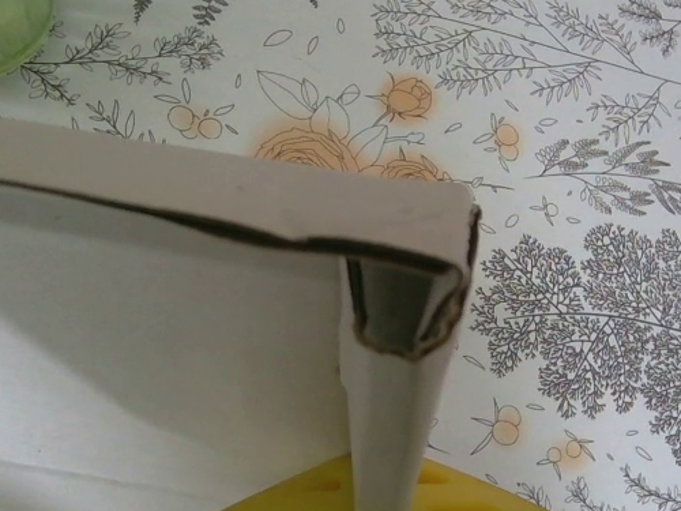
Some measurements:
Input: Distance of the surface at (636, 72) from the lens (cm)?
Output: approx. 24.7 centimetres
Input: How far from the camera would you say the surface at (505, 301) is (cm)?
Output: approx. 20.7 centimetres
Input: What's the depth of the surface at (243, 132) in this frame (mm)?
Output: approx. 199 millimetres
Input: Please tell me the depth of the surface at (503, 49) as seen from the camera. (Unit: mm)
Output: approx. 233 millimetres
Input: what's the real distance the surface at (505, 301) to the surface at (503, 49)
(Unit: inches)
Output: approx. 4.4 inches
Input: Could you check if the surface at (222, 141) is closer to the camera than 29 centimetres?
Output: yes
